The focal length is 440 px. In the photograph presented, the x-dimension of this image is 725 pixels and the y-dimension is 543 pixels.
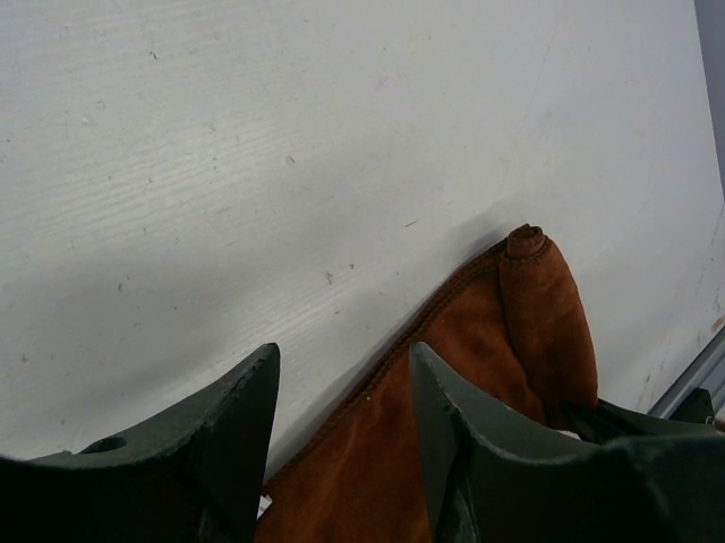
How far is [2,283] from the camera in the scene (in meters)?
0.171

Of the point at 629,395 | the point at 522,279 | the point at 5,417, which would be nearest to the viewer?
the point at 5,417

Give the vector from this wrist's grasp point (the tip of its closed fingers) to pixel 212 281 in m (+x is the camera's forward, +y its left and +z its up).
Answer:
(0.064, 0.068, 0.022)

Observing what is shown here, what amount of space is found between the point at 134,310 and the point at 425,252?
164mm

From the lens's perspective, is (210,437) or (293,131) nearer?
(210,437)

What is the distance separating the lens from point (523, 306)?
28.6 centimetres

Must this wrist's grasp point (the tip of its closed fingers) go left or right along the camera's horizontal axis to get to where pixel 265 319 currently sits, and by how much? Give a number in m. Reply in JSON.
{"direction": "left", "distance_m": 0.045}

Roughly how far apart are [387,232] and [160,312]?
129 millimetres

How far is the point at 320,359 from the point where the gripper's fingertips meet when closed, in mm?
99

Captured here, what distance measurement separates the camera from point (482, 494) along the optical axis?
6.2cm

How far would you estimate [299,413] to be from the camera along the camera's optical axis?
23.9 cm

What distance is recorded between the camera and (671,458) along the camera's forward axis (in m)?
0.033

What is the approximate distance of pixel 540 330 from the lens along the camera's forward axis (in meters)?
0.288

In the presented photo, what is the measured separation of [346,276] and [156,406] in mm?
114

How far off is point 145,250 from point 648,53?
440mm

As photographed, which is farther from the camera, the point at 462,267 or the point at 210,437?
the point at 462,267

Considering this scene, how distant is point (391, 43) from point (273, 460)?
24.3 centimetres

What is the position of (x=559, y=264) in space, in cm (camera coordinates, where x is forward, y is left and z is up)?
(27.9, -12.0, 0.7)

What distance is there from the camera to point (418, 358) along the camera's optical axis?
4.97 inches

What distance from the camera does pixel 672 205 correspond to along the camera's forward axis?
42.4 cm

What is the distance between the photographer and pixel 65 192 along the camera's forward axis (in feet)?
0.591

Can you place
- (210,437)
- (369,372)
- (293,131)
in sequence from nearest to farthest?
1. (210,437)
2. (293,131)
3. (369,372)

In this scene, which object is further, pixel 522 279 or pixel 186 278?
pixel 522 279

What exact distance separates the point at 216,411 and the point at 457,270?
8.74 inches

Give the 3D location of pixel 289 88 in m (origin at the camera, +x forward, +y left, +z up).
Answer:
(0.226, 0.041, 0.096)

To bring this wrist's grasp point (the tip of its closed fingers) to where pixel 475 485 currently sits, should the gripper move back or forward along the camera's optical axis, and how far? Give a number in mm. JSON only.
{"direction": "back", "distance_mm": 83}

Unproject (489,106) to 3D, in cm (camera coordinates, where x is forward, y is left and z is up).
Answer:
(29.7, -8.1, 11.4)
